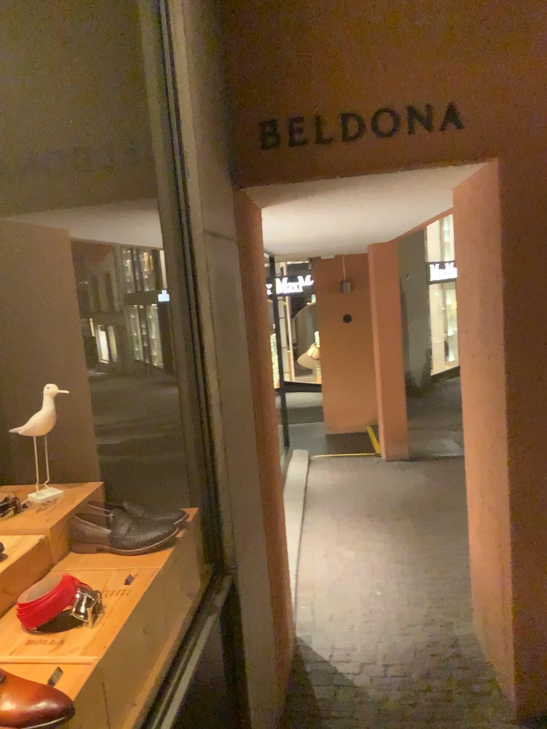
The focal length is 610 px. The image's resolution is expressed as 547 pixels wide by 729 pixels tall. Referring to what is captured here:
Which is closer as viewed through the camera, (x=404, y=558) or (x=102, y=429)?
(x=102, y=429)

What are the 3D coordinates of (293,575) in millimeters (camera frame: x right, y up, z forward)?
(133, -1374, 3811)

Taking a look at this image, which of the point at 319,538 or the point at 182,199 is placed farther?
the point at 319,538

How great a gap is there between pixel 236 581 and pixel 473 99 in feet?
5.83

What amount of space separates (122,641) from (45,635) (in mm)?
147

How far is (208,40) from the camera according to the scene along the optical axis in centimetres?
192

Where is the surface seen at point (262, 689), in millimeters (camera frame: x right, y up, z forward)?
(-37, -1216, 2217)

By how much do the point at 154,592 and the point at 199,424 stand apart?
52 cm

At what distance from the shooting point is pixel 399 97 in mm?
2100

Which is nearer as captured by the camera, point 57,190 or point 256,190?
point 57,190

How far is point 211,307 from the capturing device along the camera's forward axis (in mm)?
1778

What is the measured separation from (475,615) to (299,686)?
32.7 inches

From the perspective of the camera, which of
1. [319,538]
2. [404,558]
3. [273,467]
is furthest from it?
[319,538]

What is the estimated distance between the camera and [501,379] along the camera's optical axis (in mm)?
2322

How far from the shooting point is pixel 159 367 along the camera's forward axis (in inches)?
69.0

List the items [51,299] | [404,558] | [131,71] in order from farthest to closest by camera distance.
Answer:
1. [404,558]
2. [51,299]
3. [131,71]

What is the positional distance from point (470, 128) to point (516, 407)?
1.01 meters

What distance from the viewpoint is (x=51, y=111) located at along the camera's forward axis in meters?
1.69

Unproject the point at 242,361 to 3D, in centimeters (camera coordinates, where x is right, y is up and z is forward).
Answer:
(-10, -2, 210)

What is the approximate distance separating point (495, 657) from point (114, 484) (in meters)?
1.72

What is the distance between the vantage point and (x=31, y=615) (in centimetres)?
119

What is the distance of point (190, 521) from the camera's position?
1723mm

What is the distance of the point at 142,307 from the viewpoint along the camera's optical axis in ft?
5.70
